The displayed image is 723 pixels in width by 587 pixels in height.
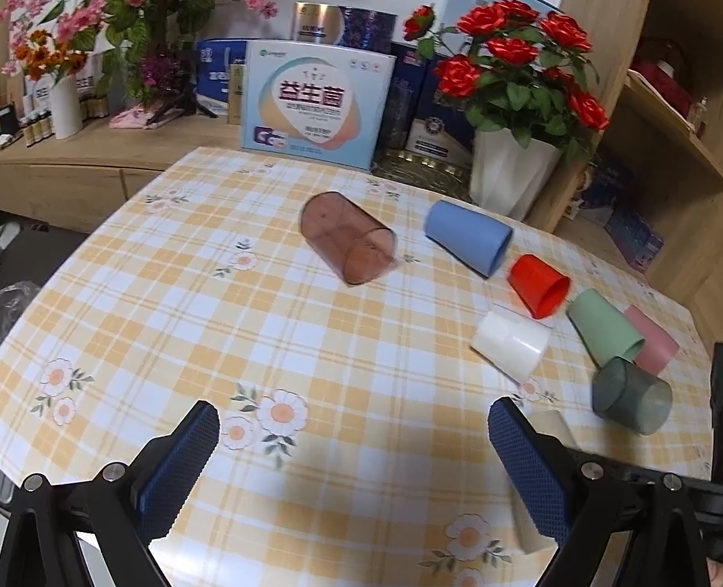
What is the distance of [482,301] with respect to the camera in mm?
377

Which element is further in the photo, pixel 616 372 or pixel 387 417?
pixel 616 372

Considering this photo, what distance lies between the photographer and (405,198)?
20.47 inches

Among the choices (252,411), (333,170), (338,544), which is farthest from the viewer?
(333,170)

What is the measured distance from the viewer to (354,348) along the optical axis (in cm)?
29.3

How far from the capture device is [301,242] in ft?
1.258

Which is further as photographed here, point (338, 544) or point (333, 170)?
point (333, 170)

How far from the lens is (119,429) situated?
188 millimetres

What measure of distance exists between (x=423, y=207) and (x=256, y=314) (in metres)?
0.326

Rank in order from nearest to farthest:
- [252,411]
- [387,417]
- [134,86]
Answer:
[252,411] → [387,417] → [134,86]

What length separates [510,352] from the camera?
0.909ft

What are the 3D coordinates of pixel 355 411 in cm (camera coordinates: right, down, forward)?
(-0.4, 9.2, 25.0)

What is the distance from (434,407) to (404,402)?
0.027 metres

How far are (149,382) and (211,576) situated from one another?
0.517 ft

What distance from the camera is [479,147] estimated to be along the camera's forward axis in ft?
1.767

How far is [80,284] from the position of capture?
268 mm

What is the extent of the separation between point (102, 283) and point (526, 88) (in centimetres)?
56.8

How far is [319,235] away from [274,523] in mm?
265

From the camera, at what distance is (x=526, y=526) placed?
0.647 feet

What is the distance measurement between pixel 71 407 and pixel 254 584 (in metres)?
0.197

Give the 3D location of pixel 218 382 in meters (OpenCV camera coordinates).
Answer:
(-0.112, 0.070, 0.241)

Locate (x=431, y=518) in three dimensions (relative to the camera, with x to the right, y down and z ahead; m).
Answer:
(0.052, 0.161, 0.198)

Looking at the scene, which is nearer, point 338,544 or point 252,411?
point 338,544
